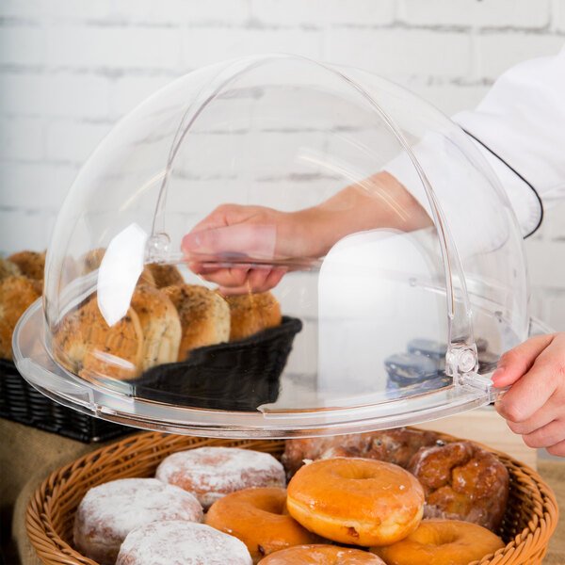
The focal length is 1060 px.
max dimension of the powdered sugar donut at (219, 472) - 98 millimetres.
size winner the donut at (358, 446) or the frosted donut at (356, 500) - The donut.
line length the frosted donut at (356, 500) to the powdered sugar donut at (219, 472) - 141 millimetres.
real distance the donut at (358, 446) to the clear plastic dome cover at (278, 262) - 206 millimetres.
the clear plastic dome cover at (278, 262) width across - 312 millimetres.
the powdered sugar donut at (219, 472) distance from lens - 803 millimetres.
